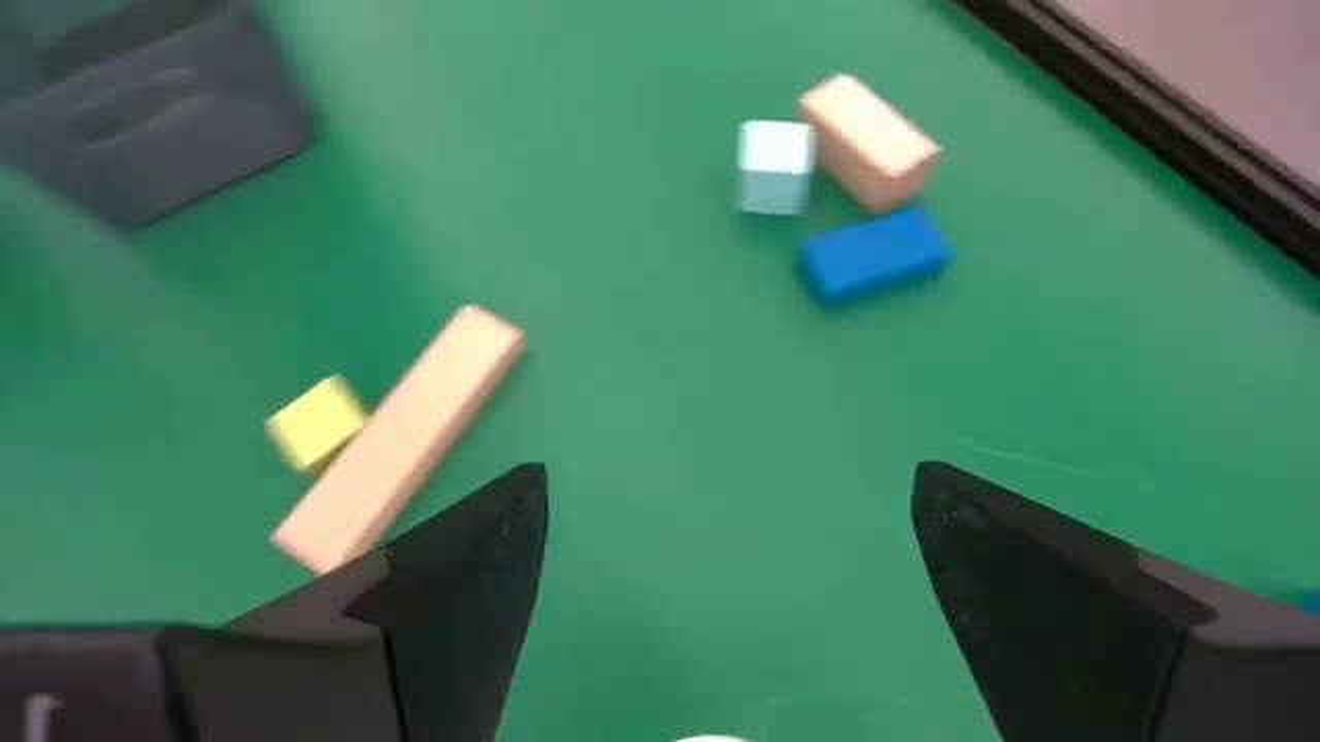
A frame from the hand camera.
The length of the small blue block at pixel x=881, y=254 is what, in centimeters? Just the number. Answer: 6.2
Width of the small blue block at pixel x=881, y=254 please. Use centimeters. Just the number. Answer: 3.0
Can I get the width of the cube at pixel x=776, y=143, in centimeters? Just the number. Answer: 3.3
